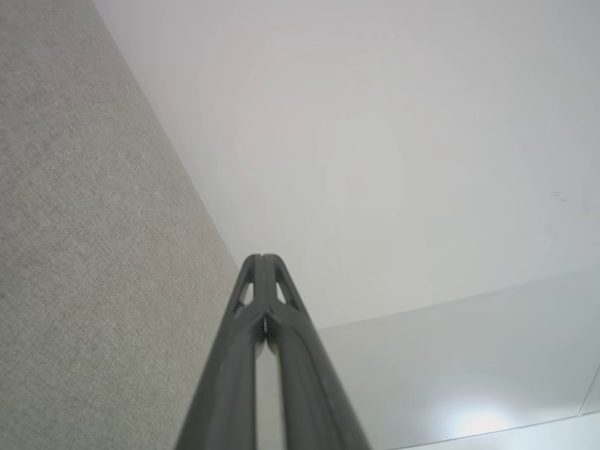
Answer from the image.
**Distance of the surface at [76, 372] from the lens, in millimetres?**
157mm

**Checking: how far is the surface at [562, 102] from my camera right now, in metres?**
0.38m

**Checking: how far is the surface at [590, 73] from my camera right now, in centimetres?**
37cm

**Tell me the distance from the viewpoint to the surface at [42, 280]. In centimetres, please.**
15cm

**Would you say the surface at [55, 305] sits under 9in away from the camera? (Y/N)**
Y

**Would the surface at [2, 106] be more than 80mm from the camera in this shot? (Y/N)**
Y

